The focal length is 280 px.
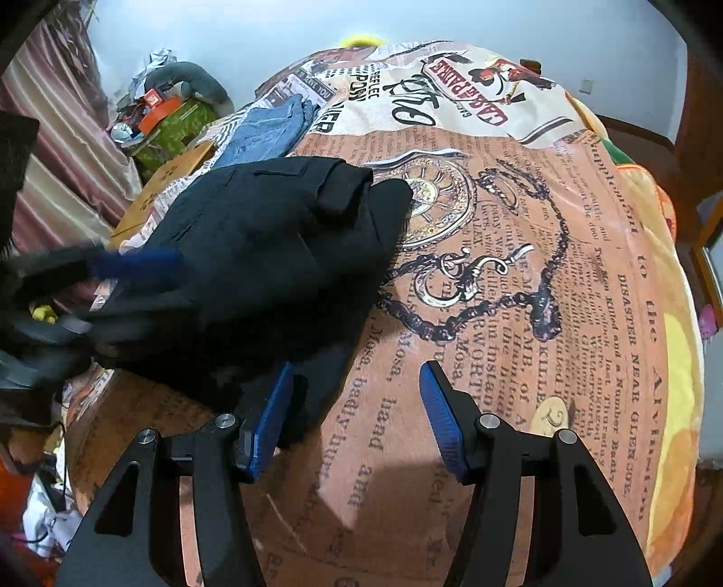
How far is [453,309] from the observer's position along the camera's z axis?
15.0 cm

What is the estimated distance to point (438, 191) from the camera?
0.223 metres

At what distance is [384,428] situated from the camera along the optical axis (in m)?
0.114

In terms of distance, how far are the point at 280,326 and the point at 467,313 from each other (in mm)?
101

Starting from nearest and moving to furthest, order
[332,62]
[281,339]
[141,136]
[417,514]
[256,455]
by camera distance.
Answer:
[256,455] → [417,514] → [281,339] → [332,62] → [141,136]

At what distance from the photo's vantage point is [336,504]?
9.2 centimetres

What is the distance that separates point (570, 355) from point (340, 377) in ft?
0.448

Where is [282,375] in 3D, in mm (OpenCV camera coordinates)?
(-27, 29, 102)

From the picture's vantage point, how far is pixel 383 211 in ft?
0.628

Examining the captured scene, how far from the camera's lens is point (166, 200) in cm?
42.2

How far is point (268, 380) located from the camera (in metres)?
0.098

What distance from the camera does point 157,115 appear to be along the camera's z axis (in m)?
0.971

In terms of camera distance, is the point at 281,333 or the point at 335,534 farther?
the point at 281,333

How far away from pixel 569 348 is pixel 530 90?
0.376 metres

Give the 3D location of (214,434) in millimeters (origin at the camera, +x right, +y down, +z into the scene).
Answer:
(-39, 38, 65)

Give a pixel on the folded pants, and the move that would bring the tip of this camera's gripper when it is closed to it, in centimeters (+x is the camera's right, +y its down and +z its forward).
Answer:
(271,253), offset (-3.9, -5.8, -0.3)

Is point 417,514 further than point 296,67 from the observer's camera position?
No

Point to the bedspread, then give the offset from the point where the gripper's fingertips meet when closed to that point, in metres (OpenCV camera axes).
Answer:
[520, 316], offset (0.095, -0.026, 0.011)

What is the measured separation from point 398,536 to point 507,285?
0.482 ft
